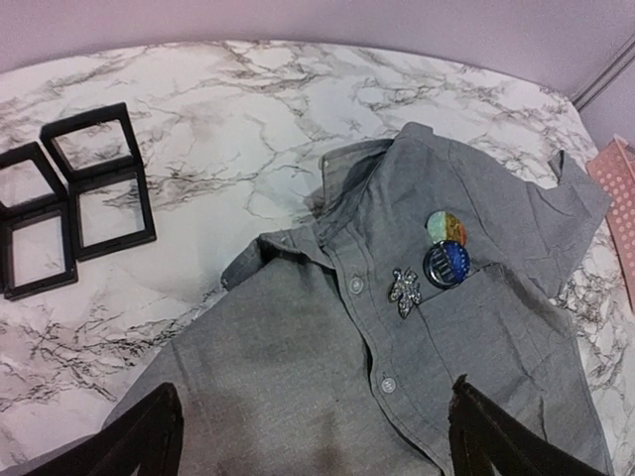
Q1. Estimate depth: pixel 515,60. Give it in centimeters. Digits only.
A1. 46.9

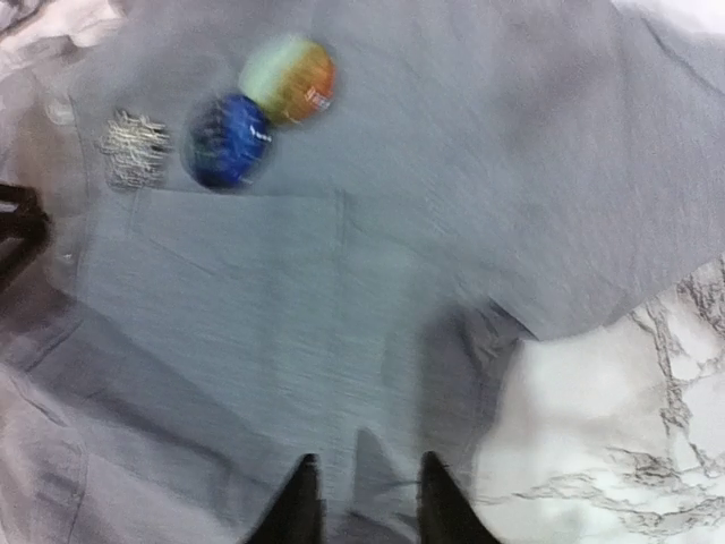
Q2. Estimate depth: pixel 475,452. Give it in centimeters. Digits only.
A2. 13.1

